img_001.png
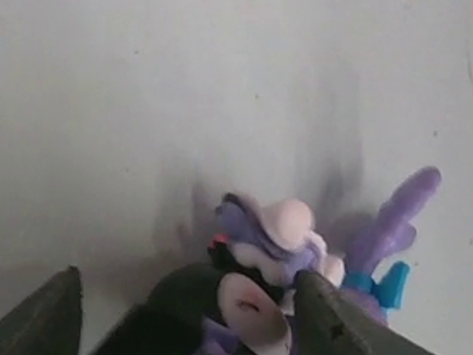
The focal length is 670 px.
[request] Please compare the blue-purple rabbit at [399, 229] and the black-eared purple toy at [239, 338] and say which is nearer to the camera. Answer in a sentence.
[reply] Of the blue-purple rabbit at [399, 229] and the black-eared purple toy at [239, 338], the one in front from the camera's view is the black-eared purple toy.
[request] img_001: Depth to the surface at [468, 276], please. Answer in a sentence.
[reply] The distance between the lens and the surface at [468, 276] is 23.2 cm.
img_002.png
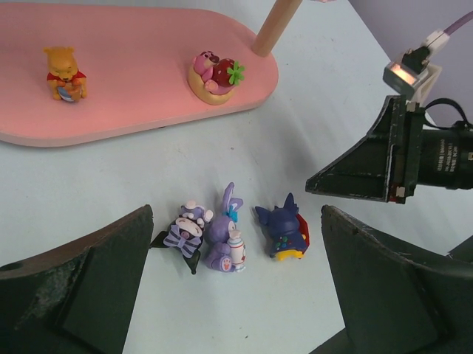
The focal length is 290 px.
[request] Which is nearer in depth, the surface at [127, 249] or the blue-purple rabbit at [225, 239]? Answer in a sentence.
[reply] Between the blue-purple rabbit at [225, 239] and the surface at [127, 249], the nearer to the camera turns out to be the surface at [127, 249].
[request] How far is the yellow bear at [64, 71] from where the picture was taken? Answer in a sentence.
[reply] By my estimate, the yellow bear at [64, 71] is 25.3 cm from the camera.
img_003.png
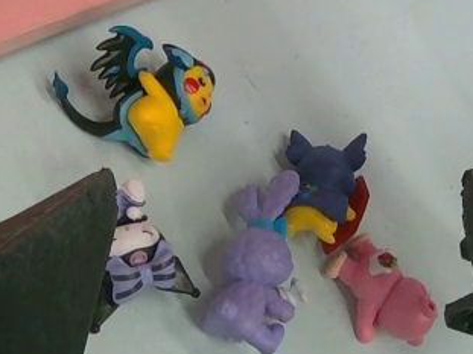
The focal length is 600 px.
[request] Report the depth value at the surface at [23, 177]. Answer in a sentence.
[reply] Along the camera's viewing axis, the surface at [23, 177] is 29.3 cm out.
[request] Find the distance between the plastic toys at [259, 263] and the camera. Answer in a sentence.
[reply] From the viewpoint of this photo, the plastic toys at [259, 263] are 28.8 cm away.
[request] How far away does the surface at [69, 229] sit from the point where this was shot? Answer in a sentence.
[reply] The z-distance from the camera to the surface at [69, 229] is 12.5 cm.
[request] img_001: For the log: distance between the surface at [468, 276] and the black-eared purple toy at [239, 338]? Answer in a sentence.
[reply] The estimated distance from the black-eared purple toy at [239, 338] to the surface at [468, 276] is 12.5 cm.
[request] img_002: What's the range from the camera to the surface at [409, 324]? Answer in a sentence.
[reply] The surface at [409, 324] has a depth from the camera of 7.3 cm.
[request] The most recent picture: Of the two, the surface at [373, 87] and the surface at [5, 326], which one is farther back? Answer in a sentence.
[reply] Of the surface at [373, 87] and the surface at [5, 326], the one with the larger depth is the surface at [373, 87].
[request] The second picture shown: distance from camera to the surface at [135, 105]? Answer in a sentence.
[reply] The range from the camera to the surface at [135, 105] is 30.8 cm.
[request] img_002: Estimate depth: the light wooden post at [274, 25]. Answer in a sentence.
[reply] The distance between the lens and the light wooden post at [274, 25] is 39.6 cm.
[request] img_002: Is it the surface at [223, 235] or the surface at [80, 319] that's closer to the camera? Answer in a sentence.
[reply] Between the surface at [223, 235] and the surface at [80, 319], the one that comes first in depth is the surface at [80, 319].
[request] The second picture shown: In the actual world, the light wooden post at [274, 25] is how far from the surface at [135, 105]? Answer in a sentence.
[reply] Measured point to point, the light wooden post at [274, 25] and the surface at [135, 105] are 22.8 cm apart.
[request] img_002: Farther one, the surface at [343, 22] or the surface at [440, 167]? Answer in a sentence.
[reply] Comparing the surface at [440, 167] and the surface at [343, 22], the more distant object is the surface at [343, 22].
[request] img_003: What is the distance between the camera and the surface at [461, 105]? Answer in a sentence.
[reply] Measured from the camera, the surface at [461, 105] is 45.5 cm away.
